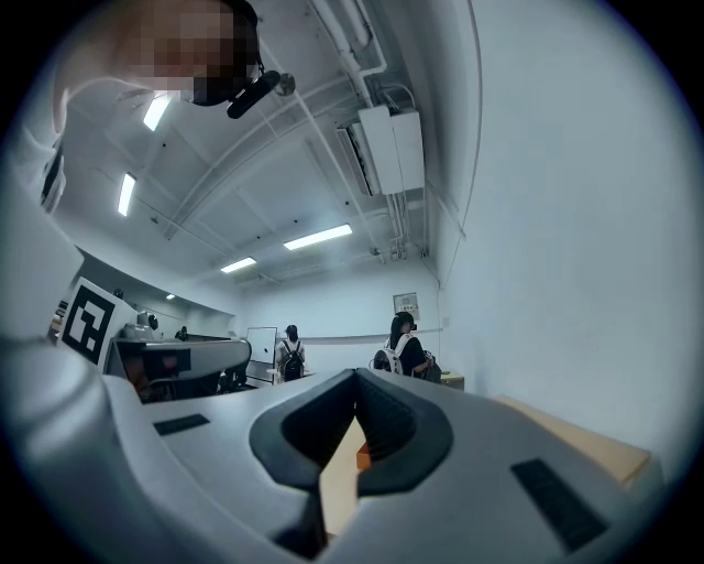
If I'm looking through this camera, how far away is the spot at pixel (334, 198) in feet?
~8.1 feet
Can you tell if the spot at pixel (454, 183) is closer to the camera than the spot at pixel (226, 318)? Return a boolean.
true
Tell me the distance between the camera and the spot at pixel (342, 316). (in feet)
~11.6 feet
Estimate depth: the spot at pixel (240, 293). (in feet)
~15.8 feet
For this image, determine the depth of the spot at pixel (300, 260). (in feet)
~12.9 feet
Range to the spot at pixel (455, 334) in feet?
~7.1 feet
